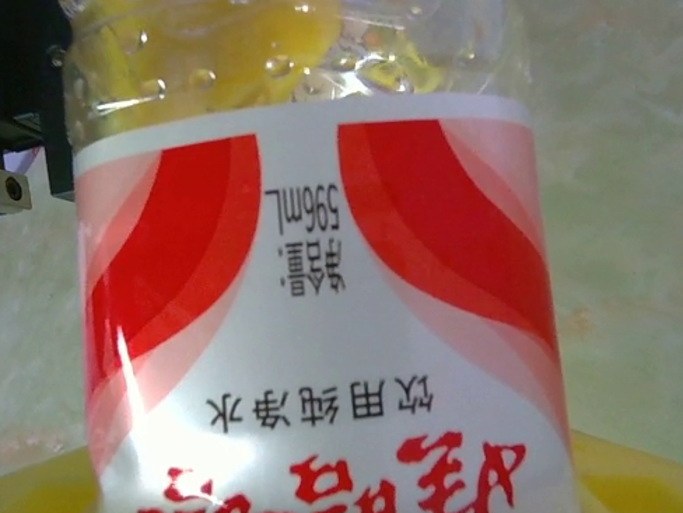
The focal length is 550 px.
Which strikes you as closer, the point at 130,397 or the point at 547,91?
the point at 130,397

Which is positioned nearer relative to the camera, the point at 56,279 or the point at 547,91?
the point at 547,91

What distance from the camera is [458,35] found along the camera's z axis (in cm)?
6.2

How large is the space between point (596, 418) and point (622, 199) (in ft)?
0.271

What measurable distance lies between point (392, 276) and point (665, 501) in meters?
0.046

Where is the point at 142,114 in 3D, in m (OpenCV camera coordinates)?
(-0.022, -0.016, 0.059)

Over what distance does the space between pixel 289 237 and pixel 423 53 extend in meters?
0.026

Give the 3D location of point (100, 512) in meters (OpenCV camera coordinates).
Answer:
(-0.027, 0.029, 0.062)

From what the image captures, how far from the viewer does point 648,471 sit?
0.234 feet

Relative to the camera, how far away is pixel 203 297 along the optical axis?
5.5cm

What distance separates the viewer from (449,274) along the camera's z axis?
0.057m

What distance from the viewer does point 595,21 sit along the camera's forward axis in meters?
0.245

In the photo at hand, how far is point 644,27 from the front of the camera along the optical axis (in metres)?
0.230

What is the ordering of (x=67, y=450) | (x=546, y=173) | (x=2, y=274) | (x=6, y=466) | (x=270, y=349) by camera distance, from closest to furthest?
1. (x=270, y=349)
2. (x=546, y=173)
3. (x=67, y=450)
4. (x=6, y=466)
5. (x=2, y=274)

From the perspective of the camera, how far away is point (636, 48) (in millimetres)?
229

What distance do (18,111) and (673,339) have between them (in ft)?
0.697

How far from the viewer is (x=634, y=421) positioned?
18.1cm
